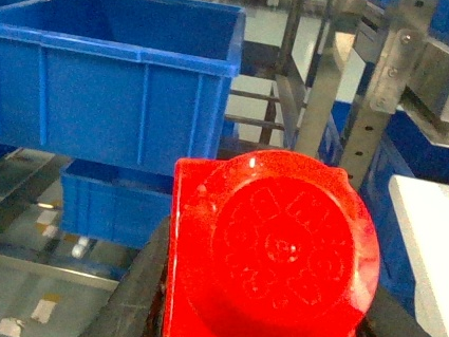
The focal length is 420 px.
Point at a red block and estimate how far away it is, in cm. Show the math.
Location: (275, 254)
Endpoints: (170, 248), (378, 262)
Apparent size = sqrt((378 - 170)^2 + (262 - 248)^2) = 208 px
Physical size: about 3.1 cm
Distance = focal length * physical size / apparent size = 420 * 3.1 / 208 = 6.3 cm
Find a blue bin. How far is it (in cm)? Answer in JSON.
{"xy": [101, 77], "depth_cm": 52.1}
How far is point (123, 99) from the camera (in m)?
0.532
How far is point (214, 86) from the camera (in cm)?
51.2
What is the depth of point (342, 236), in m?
0.062
